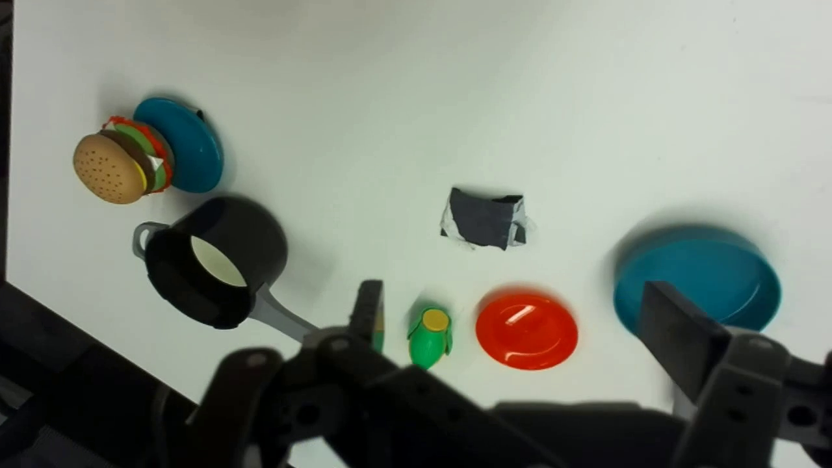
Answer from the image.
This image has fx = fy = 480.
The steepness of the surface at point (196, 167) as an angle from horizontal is 2 deg.
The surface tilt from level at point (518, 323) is 4 deg.
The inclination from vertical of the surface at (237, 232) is 3 deg.
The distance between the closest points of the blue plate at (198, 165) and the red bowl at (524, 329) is 28.2 cm.
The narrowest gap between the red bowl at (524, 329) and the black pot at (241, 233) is 15.4 cm.
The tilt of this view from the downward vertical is 37 deg.
